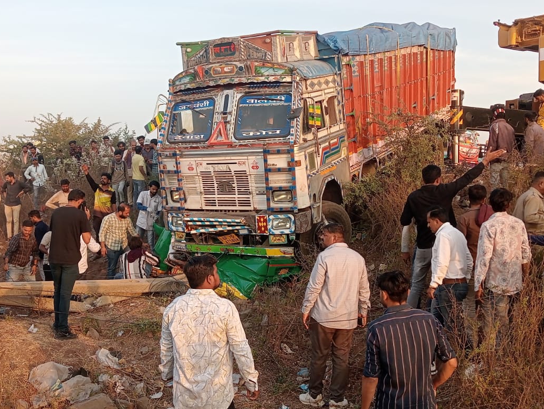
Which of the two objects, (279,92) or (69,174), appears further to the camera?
(69,174)

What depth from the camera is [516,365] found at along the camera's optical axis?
4.97 meters

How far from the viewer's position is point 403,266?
854 centimetres

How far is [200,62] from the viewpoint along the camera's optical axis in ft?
32.6

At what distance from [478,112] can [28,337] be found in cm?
1146

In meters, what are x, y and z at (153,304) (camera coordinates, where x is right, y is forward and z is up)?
(-1.62, 8.81, -1.38)

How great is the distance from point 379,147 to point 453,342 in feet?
22.9

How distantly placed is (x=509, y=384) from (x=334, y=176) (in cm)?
558

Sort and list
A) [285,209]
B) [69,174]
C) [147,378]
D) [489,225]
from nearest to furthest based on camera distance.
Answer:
[489,225], [147,378], [285,209], [69,174]

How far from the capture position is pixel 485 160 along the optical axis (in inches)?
328

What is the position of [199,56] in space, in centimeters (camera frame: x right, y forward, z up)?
(-113, 995, 231)

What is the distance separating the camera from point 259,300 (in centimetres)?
835

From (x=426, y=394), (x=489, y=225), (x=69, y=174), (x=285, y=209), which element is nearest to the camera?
(x=426, y=394)

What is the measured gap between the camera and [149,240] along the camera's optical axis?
11624 mm

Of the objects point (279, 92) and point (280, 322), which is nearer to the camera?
point (280, 322)

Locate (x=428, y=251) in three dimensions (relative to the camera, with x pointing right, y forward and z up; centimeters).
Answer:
(160, 670, -48)

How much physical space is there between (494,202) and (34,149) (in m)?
13.7

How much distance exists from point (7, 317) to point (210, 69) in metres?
4.48

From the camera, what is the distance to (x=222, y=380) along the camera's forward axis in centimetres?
405

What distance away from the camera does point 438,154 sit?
11.1m

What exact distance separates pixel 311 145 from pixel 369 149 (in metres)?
2.92

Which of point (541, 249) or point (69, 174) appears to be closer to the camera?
point (541, 249)

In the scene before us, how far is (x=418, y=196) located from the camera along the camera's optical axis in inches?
265
